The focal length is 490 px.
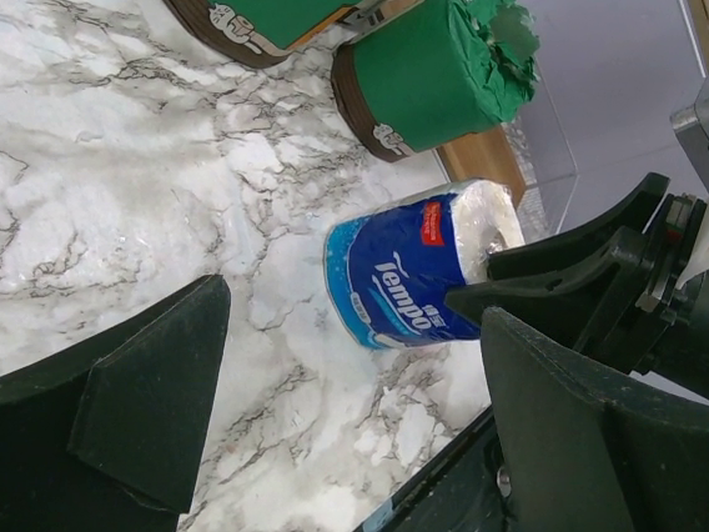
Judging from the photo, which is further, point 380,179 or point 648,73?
point 648,73

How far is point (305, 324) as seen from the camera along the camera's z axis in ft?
1.085

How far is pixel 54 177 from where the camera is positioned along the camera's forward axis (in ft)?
0.750

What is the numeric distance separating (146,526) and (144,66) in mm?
252

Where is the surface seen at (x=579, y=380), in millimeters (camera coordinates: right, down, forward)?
(41, 21, 88)

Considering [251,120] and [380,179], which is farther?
[380,179]

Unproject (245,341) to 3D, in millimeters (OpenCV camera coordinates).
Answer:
(-64, 44, 291)

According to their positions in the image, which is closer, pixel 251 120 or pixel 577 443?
pixel 577 443

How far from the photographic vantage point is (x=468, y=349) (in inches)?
19.38

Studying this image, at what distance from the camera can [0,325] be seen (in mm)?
203

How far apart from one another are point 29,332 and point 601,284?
0.811 ft

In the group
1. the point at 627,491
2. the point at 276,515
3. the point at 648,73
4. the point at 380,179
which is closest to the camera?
the point at 627,491

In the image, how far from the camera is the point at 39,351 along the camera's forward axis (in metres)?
0.211

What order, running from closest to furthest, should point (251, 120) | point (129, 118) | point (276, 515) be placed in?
point (129, 118)
point (276, 515)
point (251, 120)

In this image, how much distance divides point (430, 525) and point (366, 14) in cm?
43.3

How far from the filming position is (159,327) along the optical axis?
110 millimetres

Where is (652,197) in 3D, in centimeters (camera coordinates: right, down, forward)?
(14.2, -3.2, 22.6)

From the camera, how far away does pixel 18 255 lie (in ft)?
0.695

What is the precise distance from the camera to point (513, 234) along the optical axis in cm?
34.1

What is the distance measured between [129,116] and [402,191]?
0.835 feet

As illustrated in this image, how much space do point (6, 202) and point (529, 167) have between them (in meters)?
0.695

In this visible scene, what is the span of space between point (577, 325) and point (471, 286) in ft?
0.206

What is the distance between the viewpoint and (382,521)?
1.172 feet
